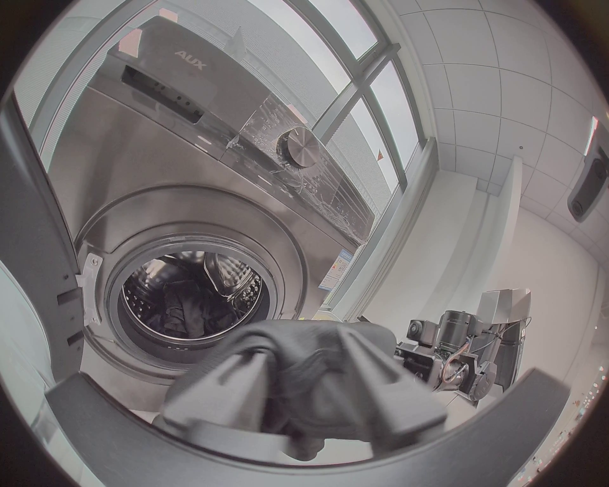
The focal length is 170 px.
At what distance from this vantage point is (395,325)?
201.4 cm

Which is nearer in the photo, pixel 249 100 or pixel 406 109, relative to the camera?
pixel 249 100

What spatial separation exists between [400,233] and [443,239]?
82.3 cm

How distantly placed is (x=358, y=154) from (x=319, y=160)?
1.346 meters

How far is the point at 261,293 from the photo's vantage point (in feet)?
1.166

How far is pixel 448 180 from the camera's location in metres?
2.063

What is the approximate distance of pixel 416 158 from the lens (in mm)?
1884

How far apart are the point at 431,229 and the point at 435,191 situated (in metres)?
0.674

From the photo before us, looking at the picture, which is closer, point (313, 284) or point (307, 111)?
point (313, 284)

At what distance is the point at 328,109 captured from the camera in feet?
3.280

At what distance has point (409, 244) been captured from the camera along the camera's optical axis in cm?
223.6

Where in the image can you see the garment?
(305, 374)

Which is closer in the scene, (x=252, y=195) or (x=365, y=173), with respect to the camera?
(x=252, y=195)

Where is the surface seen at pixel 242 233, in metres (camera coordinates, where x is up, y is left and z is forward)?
(0.014, 0.093, 0.241)

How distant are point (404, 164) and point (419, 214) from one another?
0.833 metres

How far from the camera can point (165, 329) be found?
0.303 meters

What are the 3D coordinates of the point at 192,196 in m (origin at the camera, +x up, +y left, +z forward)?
(0.058, 0.139, 0.177)

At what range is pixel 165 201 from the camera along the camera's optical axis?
0.159 metres
